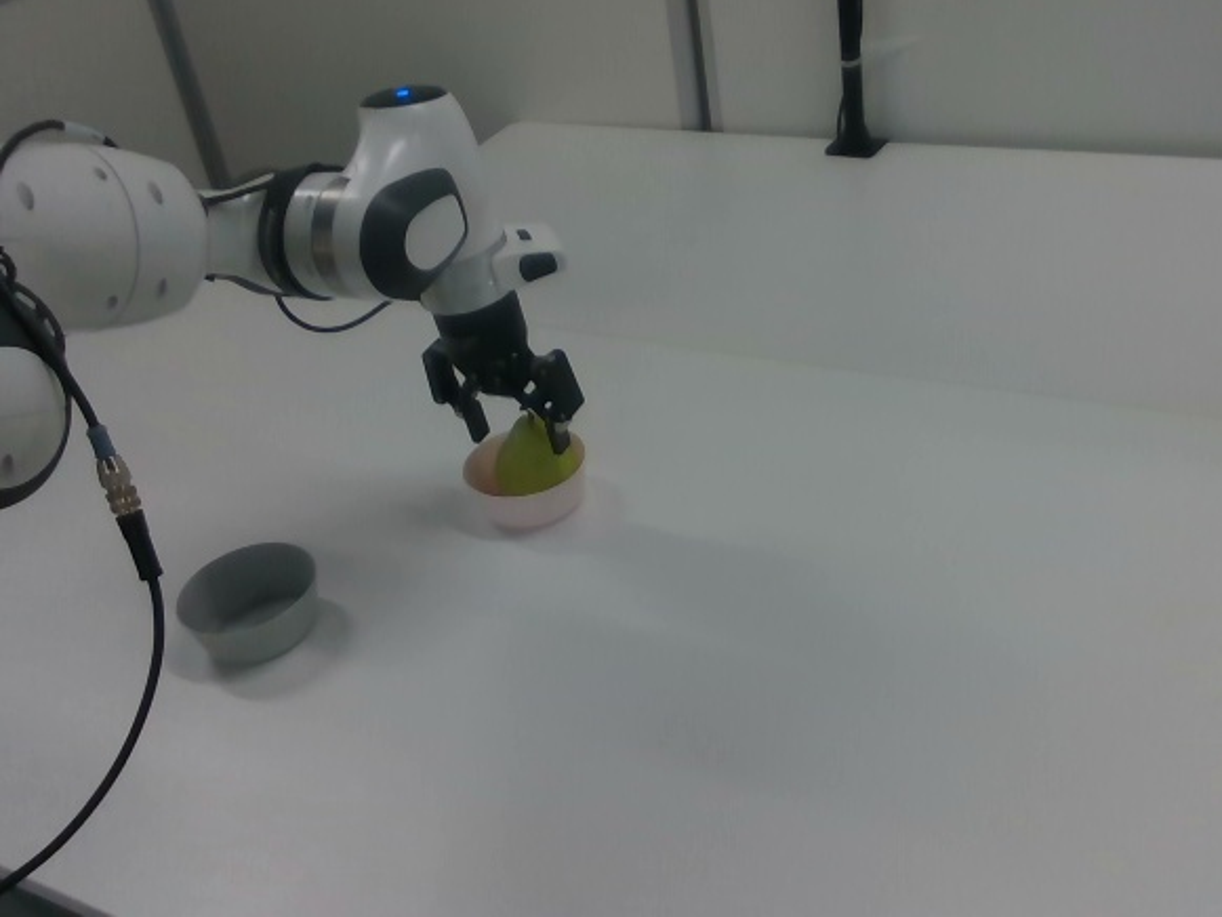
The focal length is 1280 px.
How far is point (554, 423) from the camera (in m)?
1.148
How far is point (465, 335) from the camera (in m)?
1.084
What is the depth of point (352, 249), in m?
0.932
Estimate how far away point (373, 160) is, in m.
0.956
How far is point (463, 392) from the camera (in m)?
1.161
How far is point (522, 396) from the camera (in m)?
1.128
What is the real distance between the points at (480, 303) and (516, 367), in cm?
7.8
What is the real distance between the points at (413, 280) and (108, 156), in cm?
26.5
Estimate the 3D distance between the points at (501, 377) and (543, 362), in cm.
4.6
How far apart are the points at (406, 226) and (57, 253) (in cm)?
29.2
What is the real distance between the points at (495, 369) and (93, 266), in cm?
45.6
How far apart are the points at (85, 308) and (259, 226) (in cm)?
26.3
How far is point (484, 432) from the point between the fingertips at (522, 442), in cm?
4.5
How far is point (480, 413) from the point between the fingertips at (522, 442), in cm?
5.1
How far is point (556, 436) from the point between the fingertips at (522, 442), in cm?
5.3
